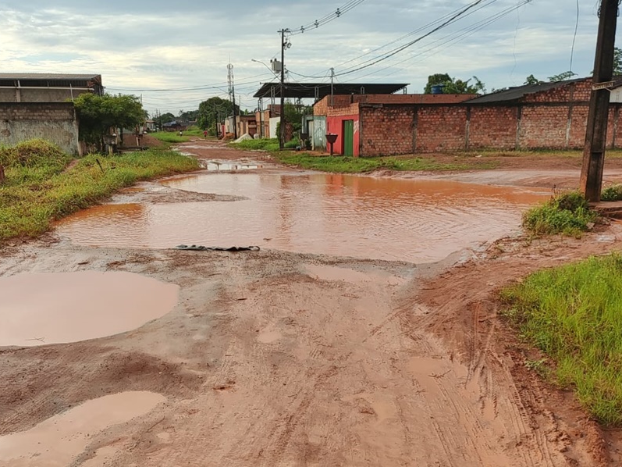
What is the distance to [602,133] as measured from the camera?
9834 mm

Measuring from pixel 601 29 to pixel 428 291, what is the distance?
7.01m

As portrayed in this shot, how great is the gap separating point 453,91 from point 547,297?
4644 cm

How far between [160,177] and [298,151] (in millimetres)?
15784

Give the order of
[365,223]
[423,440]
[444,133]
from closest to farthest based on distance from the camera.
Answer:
1. [423,440]
2. [365,223]
3. [444,133]

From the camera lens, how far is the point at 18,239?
9078mm

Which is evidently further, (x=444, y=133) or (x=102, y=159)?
(x=444, y=133)

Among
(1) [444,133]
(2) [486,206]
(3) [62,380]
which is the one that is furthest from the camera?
(1) [444,133]

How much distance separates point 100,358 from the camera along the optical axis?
14.7ft

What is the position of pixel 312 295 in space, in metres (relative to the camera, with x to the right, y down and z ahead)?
(0.02, 0.76, 6.08)

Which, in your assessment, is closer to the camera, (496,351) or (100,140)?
(496,351)

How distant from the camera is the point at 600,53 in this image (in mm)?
9585

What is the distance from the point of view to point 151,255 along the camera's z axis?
318 inches

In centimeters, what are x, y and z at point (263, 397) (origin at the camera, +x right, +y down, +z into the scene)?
(-37, 125, 379)

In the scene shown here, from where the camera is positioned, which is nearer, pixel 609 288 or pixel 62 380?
pixel 62 380

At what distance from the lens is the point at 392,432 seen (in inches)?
132

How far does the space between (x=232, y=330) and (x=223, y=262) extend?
2.68m

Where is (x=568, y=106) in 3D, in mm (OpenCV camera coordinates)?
(14394, -7088, 27491)

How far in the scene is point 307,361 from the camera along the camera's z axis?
436cm

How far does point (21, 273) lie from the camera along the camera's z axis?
7.26 metres

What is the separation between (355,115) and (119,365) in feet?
77.6

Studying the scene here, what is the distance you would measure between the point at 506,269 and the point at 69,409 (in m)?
5.63

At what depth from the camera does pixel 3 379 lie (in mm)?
4116
